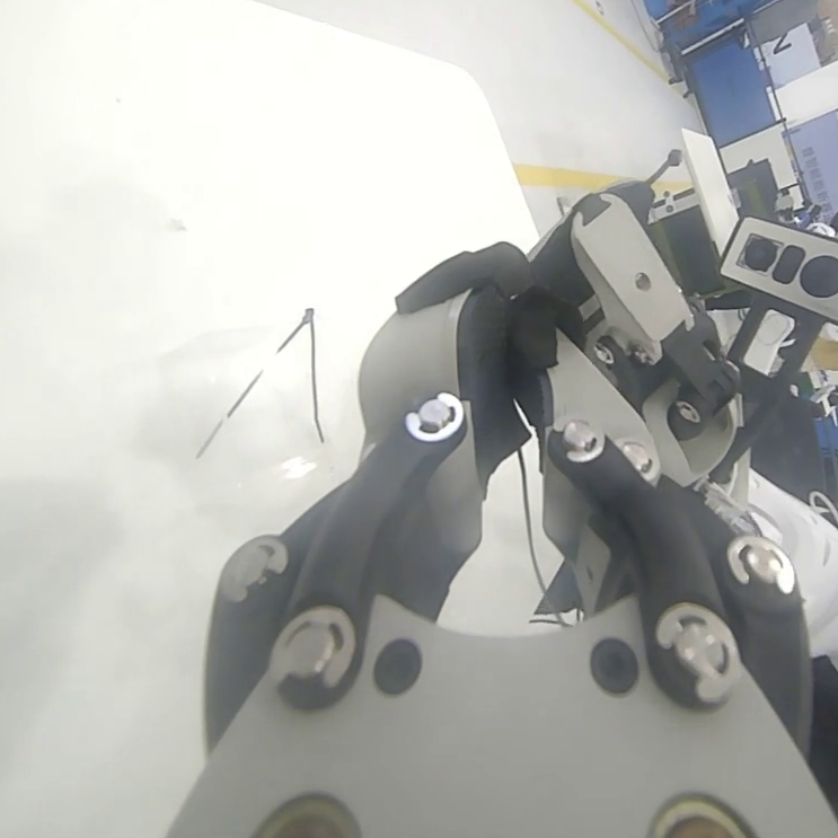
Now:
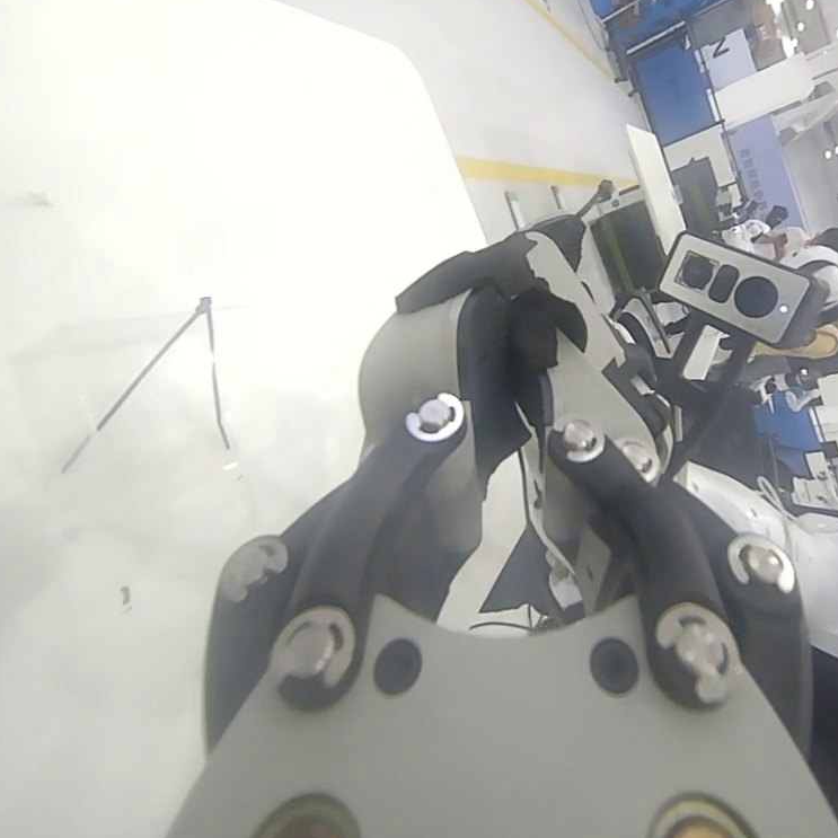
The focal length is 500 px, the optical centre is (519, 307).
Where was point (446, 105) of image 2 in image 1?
[500, 113]
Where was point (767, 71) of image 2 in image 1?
[833, 66]
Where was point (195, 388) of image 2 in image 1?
[297, 390]
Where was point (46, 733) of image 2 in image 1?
[185, 683]
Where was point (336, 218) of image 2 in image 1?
[411, 233]
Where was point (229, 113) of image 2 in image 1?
[321, 140]
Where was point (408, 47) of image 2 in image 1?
[465, 59]
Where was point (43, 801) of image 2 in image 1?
[183, 741]
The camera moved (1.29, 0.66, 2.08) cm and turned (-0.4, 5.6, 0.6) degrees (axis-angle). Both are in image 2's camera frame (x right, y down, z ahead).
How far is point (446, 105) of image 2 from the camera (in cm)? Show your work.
In image 1: (500, 113)
Lens distortion: small
Corrected for the turn = (500, 113) rotated by (0.4, -5.6, -0.6) degrees = (449, 108)
Shift in x = 449 - 446 = 3 px, too small to triangulate
Depth by eye: about 225.7 cm
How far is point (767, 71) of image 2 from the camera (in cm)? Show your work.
In image 1: (833, 66)
Lens distortion: small
Corrected for the turn = (833, 66) rotated by (0.4, -5.6, -0.6) degrees = (767, 72)
Shift in y = 72 - 71 = 1 px, too small to triangulate
Depth by eye: about 645.8 cm
